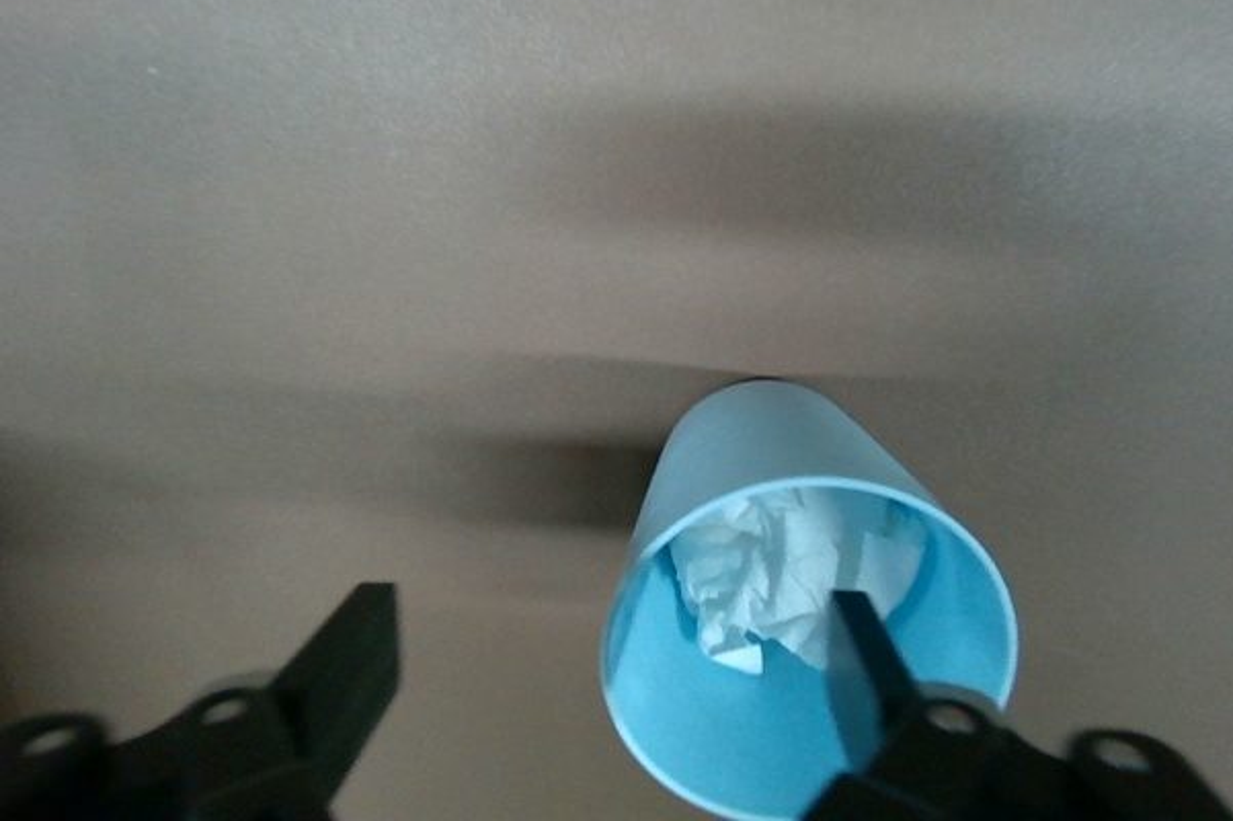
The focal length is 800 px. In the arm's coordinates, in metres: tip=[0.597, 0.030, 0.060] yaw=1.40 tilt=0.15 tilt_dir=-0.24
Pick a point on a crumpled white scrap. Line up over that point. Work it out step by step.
Crumpled white scrap: pixel (790, 563)
Where the gripper would land: (613, 638)
Error right in the image ≈ 0.040 m
Error up in the image ≈ 0.003 m
Image right, in the arm's axes = (cos(yaw), sin(yaw)) = (cos(1.40), sin(1.40)) = (0.170, 0.985)
Image up, in the arm's axes = (-sin(yaw), cos(yaw)) = (-0.985, 0.170)
Move = error right × image right + error up × image up = 0.040 × (0.170, 0.985) + 0.003 × (-0.985, 0.170) = (0.004, 0.040) m
Goal = tip + move = (0.597, 0.030) + (0.004, 0.040) = (0.601, 0.070) m
Distance to move = √(0.004² + 0.040²) = 0.040 m
Lined up before moving (within 0.02 m)? 0.040 ≥ 0.02, so no
